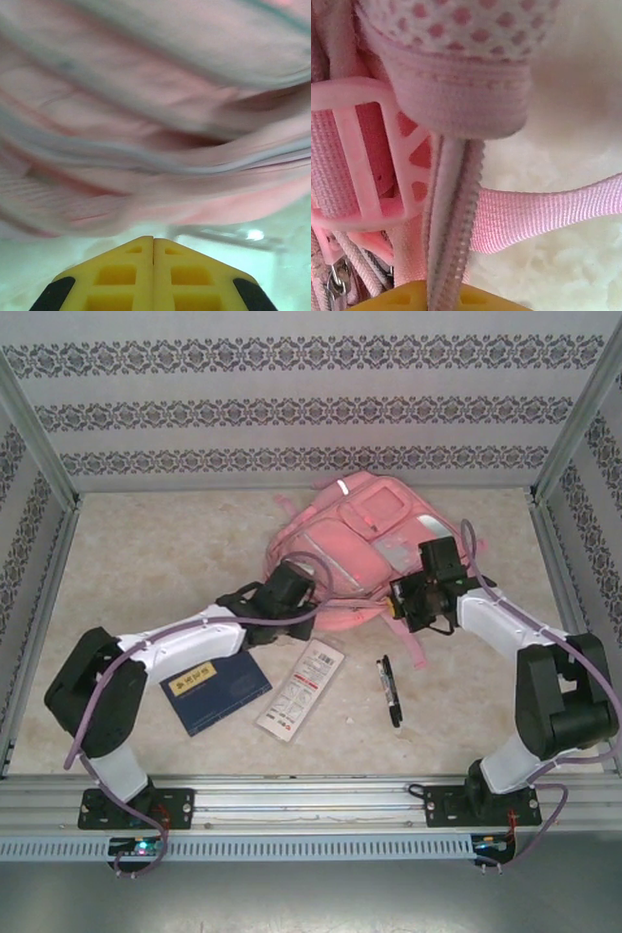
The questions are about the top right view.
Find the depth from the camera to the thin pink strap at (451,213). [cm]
6.8 cm
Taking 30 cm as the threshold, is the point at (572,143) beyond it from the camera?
no
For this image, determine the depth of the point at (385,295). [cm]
7.9 cm
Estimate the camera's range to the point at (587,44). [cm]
12.0 cm
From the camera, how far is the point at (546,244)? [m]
0.172 m
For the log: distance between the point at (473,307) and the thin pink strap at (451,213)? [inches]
0.9 in
